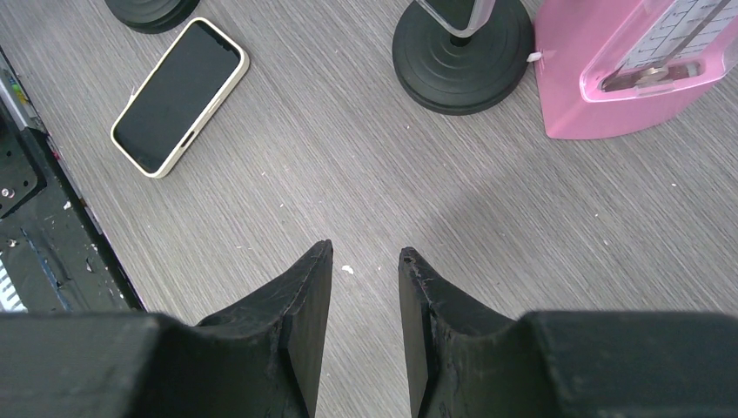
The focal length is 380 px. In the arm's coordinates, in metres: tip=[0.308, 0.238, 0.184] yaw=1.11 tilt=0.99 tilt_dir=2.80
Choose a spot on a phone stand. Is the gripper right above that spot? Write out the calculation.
Phone stand: pixel (459, 71)
Where the gripper would land: (404, 249)
Error right in the picture ≈ 0.047 m
Error up in the picture ≈ 0.141 m
Picture right, in the arm's axes = (cos(yaw), sin(yaw)) = (cos(1.11), sin(1.11)) = (0.445, 0.896)
Picture up, in the arm's axes = (-sin(yaw), cos(yaw)) = (-0.896, 0.445)
Move = error right × picture right + error up × picture up = 0.047 × (0.445, 0.896) + 0.141 × (-0.896, 0.445) = (-0.105, 0.105) m
Target = tip + move = (0.308, 0.238) + (-0.105, 0.105) = (0.203, 0.343) m
Distance to move = √((-0.105)² + 0.105²) = 0.148 m
Lined up (within 0.02 m)? 0.148 ≥ 0.02, so no
